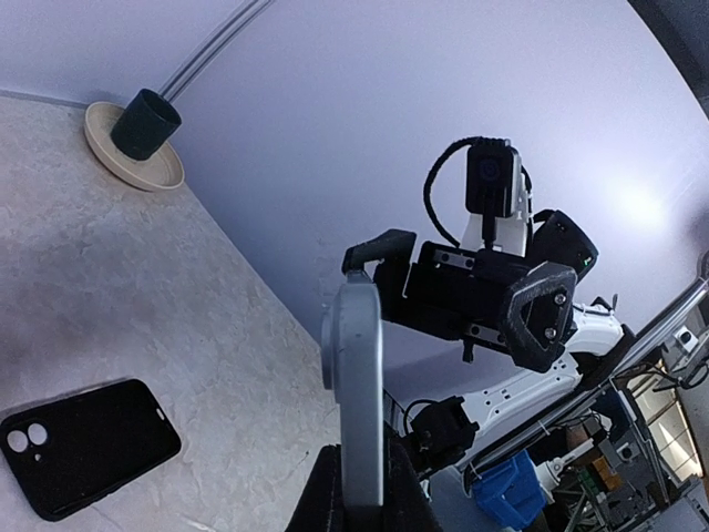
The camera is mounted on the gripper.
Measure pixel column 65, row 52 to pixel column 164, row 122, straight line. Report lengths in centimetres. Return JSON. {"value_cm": 20.4}
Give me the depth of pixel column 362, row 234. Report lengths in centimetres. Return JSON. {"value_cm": 70.5}
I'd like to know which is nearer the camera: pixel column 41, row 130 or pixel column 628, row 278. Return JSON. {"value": "pixel column 41, row 130"}
